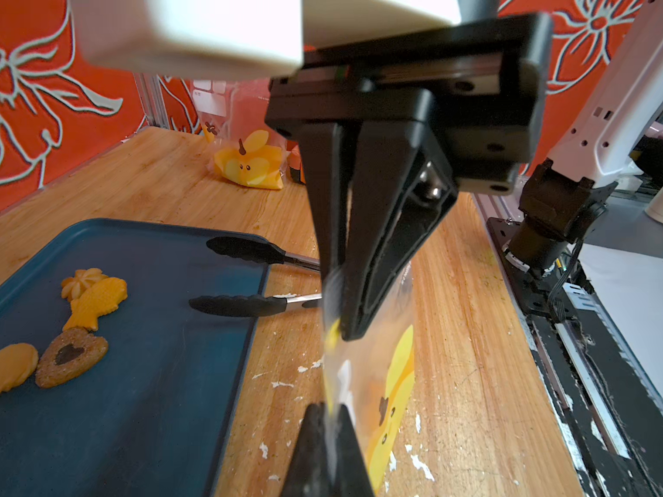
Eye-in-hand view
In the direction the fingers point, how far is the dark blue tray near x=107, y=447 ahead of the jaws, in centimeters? Approx. 7.6 centimeters.
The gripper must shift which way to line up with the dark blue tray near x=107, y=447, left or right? For the dark blue tray near x=107, y=447, it's left.
